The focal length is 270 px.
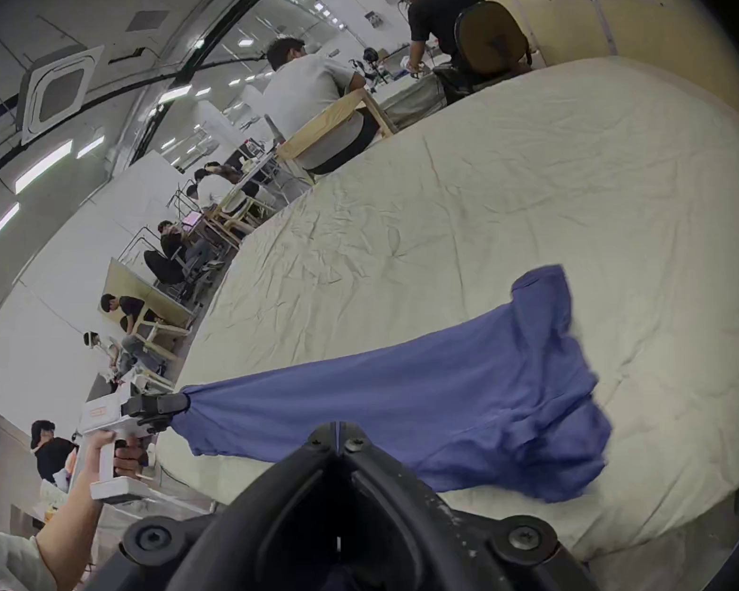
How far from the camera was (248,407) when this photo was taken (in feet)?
1.09

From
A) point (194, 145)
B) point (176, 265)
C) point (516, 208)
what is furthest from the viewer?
point (194, 145)

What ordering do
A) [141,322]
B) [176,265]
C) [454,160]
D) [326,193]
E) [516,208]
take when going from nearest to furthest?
[516,208], [454,160], [326,193], [141,322], [176,265]

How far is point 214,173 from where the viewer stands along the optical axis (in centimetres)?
286.3

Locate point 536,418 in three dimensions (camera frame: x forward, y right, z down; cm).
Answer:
(18.4, 14.4, 10.0)

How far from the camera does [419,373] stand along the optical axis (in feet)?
0.92

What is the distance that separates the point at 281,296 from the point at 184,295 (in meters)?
3.94

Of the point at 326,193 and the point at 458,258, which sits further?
the point at 326,193

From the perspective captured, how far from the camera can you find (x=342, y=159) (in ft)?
3.96

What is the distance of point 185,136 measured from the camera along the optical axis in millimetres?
5506

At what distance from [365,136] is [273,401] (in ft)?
4.10

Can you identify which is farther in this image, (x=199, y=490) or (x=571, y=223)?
(x=199, y=490)

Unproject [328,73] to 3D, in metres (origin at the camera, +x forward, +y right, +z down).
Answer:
(0.990, -0.163, -1.071)

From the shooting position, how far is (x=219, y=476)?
38.9cm

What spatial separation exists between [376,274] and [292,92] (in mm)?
1129

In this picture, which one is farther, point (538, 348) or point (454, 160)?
point (454, 160)

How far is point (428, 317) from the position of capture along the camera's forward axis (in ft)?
1.16

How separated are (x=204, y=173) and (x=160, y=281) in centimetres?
166.4

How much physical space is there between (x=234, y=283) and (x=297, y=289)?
0.50 metres

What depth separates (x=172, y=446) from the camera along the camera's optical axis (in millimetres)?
565

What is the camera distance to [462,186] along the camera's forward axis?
47.7 centimetres

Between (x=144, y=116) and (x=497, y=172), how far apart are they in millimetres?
8462

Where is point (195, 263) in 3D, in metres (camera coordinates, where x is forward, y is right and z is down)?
(3.389, -2.554, -0.514)
